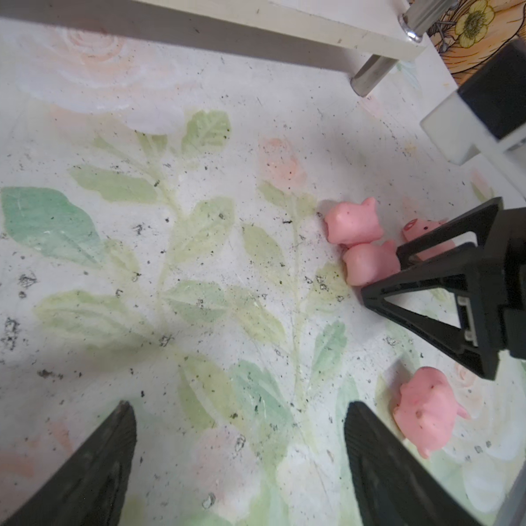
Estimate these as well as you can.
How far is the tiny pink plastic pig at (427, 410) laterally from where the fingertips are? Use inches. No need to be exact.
My estimate is 4 inches right.
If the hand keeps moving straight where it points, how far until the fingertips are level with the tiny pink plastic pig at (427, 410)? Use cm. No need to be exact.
About 6 centimetres along the axis.
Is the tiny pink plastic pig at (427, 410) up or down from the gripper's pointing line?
You'd move down.
